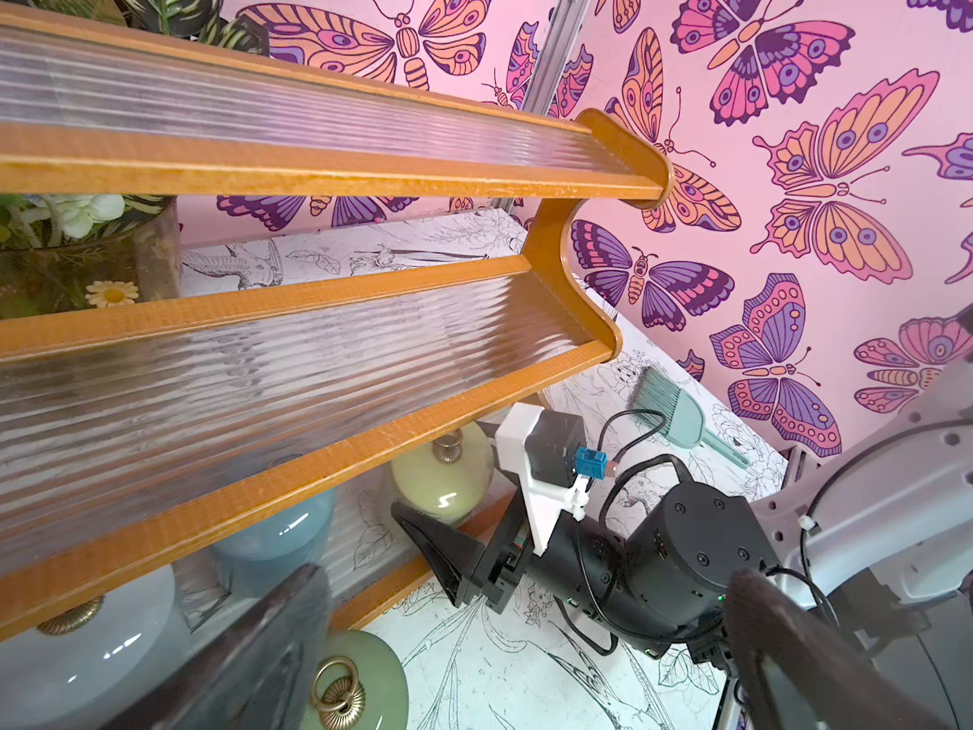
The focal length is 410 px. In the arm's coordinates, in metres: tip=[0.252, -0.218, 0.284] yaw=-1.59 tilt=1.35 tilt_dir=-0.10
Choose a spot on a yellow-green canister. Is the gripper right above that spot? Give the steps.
Yellow-green canister: at (442, 480)
Where the gripper would land: (423, 710)
Gap right in the picture ≈ -0.004 m
Gap up in the picture ≈ 0.128 m
Picture right, in the arm's axes = (cos(yaw), sin(yaw)) = (cos(-1.59), sin(-1.59)) = (-0.019, -1.000)
Picture up, in the arm's axes = (-sin(yaw), cos(yaw)) = (1.000, -0.019)
Move = gap right × picture right + gap up × picture up = -0.004 × (-0.019, -1.000) + 0.128 × (1.000, -0.019) = (0.128, 0.002) m
Target = tip + move = (0.252, -0.218) + (0.128, 0.002) = (0.380, -0.216) m
Length of the move = √(0.128² + 0.002²) = 0.128 m
Lined up (within 0.02 m)? 0.128 ≥ 0.02, so no
